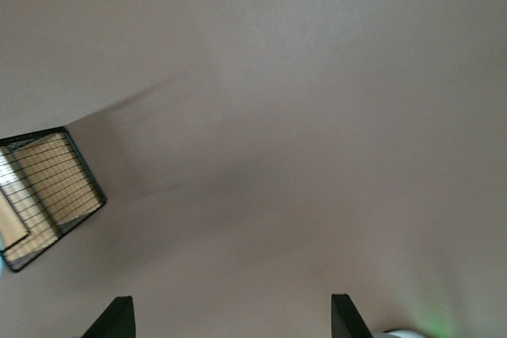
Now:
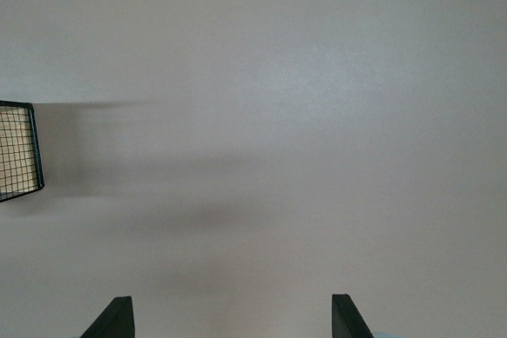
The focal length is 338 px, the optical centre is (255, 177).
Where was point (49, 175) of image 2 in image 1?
[107, 187]
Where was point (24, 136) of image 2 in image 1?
[71, 159]
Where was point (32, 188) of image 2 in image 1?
[98, 204]
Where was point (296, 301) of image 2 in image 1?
[387, 223]
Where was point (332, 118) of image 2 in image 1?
[363, 20]
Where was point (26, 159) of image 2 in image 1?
[81, 179]
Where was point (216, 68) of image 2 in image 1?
[224, 16]
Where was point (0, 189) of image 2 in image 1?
[71, 215]
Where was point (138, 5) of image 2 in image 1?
out of view
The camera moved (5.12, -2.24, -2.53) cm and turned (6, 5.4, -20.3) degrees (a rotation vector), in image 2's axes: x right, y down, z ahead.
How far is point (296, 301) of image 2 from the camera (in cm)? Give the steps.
In image 1: (387, 223)
Lens distortion: small
Corrected for the turn = (387, 223) rotated by (-6, -5.4, 20.3) degrees = (325, 295)
Parallax in x = 325 - 296 = 29 px
Pixels from centre = 325 - 255 = 70 px
Depth = (focal length * move right - pixels from centre * move ahead) / parallax = (338 * 5.12 - 70 * (-2.53)) / 29 = (1730.56 - (-177.1)) / 29 = 1907.66 / 29 = 65.8 cm
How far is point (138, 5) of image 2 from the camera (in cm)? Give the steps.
In image 1: out of view, so can't triangulate
Estimated depth: about 57.4 cm
